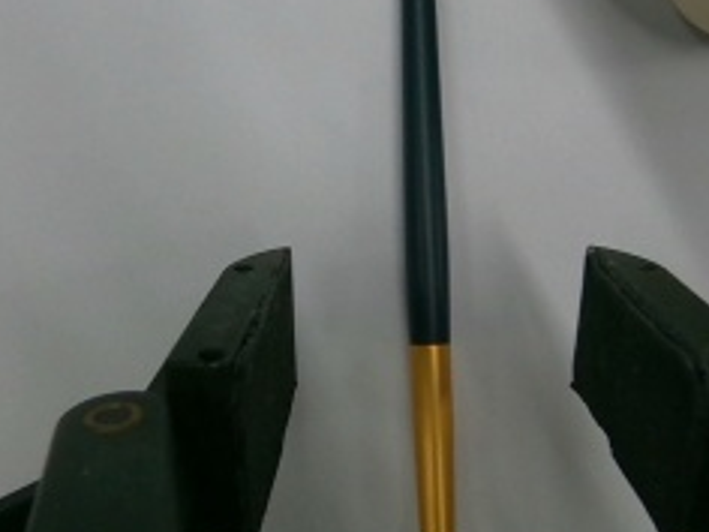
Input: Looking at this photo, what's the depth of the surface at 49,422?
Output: 118 millimetres
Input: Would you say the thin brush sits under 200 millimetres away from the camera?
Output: Yes
